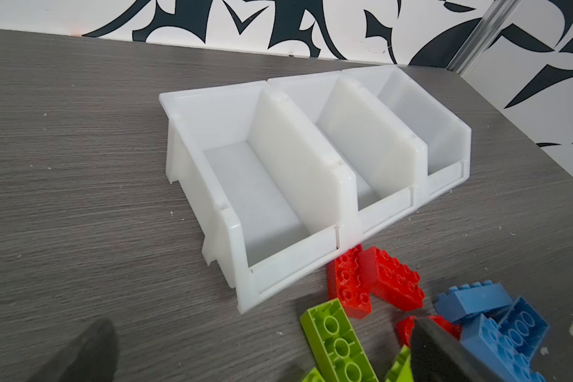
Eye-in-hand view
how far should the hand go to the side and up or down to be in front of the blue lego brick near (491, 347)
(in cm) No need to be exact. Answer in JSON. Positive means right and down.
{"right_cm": 20, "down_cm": 16}
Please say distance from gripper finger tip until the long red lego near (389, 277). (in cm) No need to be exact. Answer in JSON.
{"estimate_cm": 22}
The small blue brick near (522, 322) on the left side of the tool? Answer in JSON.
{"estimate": false}
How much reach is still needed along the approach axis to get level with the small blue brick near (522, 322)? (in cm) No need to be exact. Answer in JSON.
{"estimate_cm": 13}
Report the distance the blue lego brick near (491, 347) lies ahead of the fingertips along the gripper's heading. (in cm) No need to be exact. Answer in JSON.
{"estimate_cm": 10}
